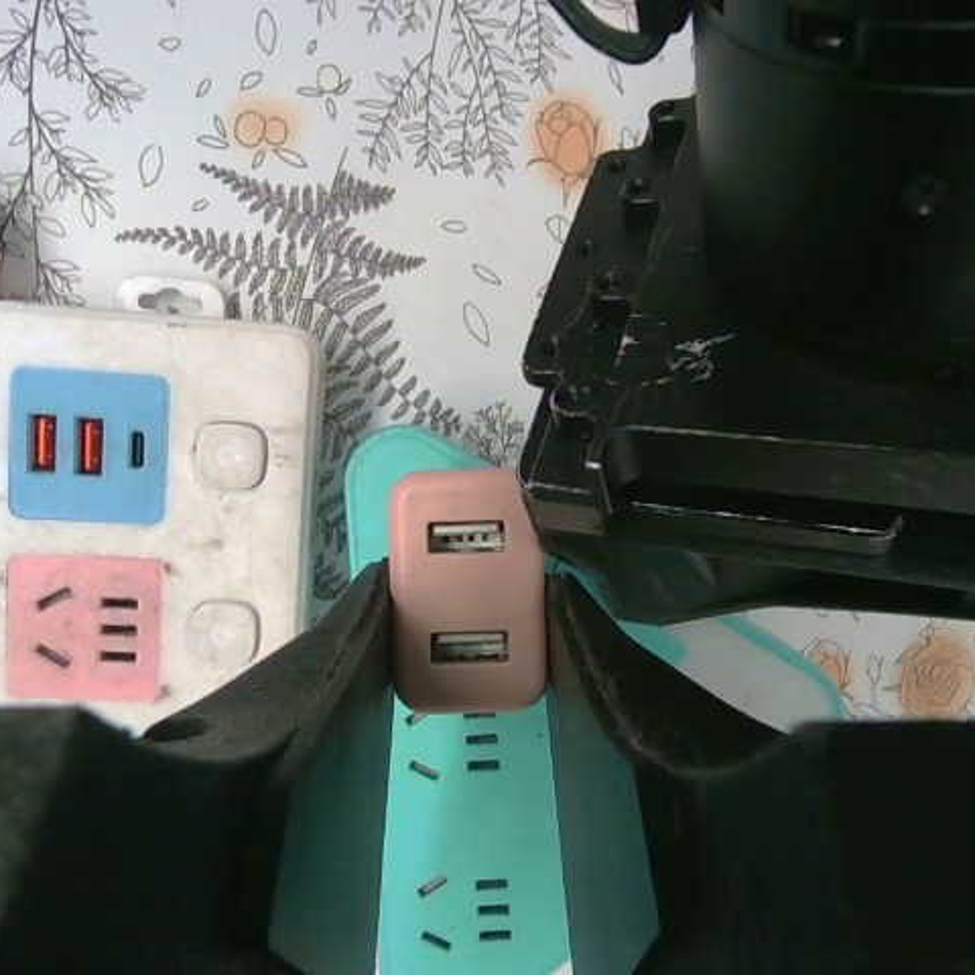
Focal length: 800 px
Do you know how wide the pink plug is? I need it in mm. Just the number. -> 25
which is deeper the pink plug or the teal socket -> teal socket
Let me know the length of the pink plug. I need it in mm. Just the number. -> 39
